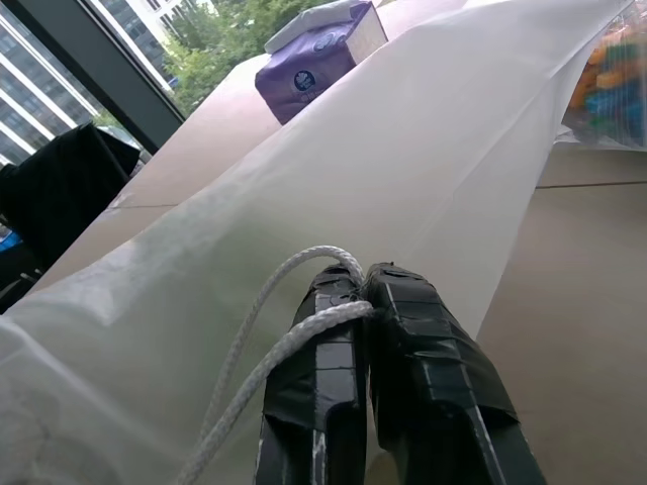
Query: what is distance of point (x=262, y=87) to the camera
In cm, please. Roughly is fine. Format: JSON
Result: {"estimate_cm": 39}
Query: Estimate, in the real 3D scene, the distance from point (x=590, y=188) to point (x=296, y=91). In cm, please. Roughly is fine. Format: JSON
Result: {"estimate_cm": 26}
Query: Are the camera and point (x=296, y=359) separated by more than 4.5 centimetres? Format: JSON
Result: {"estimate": true}
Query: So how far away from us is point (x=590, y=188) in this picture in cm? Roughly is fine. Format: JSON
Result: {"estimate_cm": 20}
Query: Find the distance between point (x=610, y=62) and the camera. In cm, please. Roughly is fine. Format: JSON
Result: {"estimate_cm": 18}
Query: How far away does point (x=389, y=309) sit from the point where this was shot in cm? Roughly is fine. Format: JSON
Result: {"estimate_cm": 7}
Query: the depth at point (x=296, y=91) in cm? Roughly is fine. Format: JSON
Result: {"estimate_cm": 37}
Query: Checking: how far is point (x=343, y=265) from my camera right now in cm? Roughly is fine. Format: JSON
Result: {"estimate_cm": 9}
